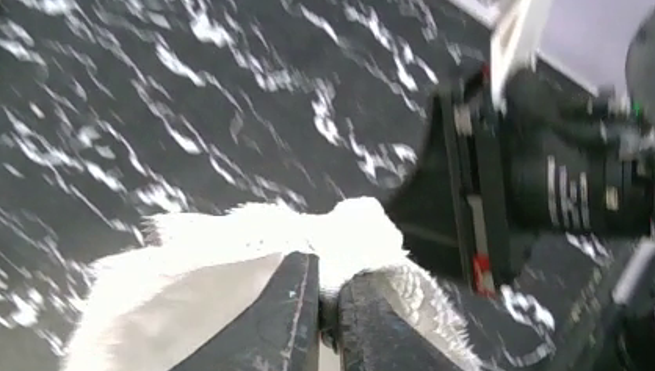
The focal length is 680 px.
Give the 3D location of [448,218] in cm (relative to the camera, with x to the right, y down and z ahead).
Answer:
(5.7, 1.5, 31.8)

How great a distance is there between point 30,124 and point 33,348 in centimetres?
18.6

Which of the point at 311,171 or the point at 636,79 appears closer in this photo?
the point at 636,79

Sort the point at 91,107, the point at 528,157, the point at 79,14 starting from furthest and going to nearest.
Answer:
1. the point at 79,14
2. the point at 91,107
3. the point at 528,157

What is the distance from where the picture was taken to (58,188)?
0.52 m

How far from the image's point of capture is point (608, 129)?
0.27 meters

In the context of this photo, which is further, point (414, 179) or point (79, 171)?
point (79, 171)

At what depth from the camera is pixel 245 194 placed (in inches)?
21.72

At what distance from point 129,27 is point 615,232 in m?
0.48

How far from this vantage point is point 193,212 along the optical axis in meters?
0.53

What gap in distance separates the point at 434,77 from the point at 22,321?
423 millimetres

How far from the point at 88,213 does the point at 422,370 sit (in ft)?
1.56

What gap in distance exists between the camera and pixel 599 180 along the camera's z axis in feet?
0.88

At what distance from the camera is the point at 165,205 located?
1.743 ft

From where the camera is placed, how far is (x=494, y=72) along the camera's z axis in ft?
0.91

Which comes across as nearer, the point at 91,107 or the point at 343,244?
the point at 343,244

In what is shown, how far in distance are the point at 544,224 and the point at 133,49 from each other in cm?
43.8

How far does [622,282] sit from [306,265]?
53.3 cm

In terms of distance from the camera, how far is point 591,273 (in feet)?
1.91

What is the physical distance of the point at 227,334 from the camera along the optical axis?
0.09 m

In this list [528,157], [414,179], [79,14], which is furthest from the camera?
[79,14]

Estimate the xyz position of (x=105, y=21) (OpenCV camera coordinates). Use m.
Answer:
(-0.201, -0.150, 0.617)

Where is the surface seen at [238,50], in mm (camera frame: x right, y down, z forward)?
(-82, -125, 632)
